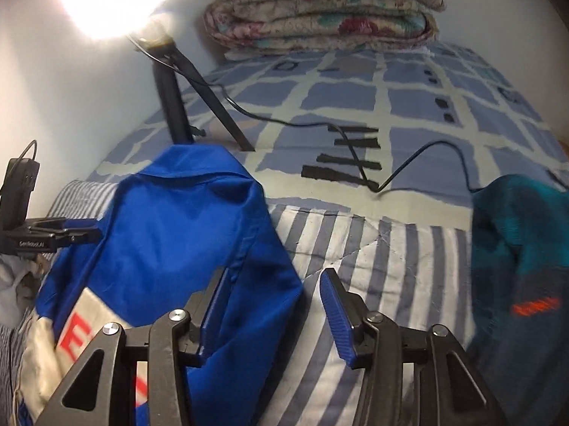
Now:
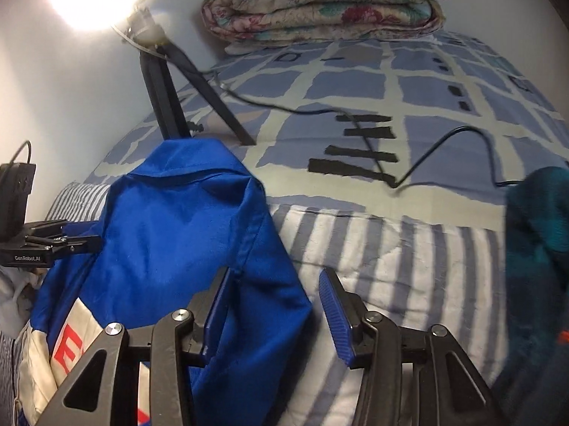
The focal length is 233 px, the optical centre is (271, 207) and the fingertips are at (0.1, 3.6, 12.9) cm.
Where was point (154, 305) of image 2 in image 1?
[165, 290]
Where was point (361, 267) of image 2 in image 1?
[345, 256]
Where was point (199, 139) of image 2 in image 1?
[205, 145]
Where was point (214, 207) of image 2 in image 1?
[220, 205]
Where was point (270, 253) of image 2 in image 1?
[268, 245]
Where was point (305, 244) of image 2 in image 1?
[298, 237]
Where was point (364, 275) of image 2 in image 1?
[347, 262]
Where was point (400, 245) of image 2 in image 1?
[377, 239]
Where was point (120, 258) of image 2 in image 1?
[130, 250]
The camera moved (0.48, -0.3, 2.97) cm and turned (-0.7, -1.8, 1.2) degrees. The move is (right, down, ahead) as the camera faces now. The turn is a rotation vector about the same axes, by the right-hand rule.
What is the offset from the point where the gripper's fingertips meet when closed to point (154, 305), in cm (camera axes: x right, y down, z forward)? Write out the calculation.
In image 1: (165, 290)
Lens distortion: too large to triangulate
Depth by eye ≈ 13.7 cm
Right of the camera ≈ -8.1 cm
Down from the camera ≈ 6.8 cm
From the fingertips = (right, down, depth) - fingertips = (-8.1, 6.8, 13.7) - (0.1, 3.6, 12.9) = (-8.2, 3.2, 0.8) cm
Would closing now pinch that exact spot? no
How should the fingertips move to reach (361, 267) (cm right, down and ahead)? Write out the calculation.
In image 1: (345, 256)
Lens distortion: small
Corrected for the turn = (345, 256) rotated by (0.7, 1.8, -1.2) degrees = (354, 252)
Disparity in y = 252 - 267 = -15 px
Pixels from centre = 252 - 207 = 45 px
Depth = (focal length * move down - pixels from centre * move ahead) / disparity = (233 * (-0.3) - 45 * 2.97) / (-15) = (-69.9 - 133.65) / (-15) = -203.55 / (-15) = 13.6 cm
Right of the camera ≈ 5.7 cm
Down from the camera ≈ 3.8 cm
From the fingertips = (right, down, depth) - fingertips = (5.7, 3.8, 13.6) - (0.1, 3.6, 12.9) = (5.6, 0.2, 0.7) cm
Would closing now pinch that exact spot? no
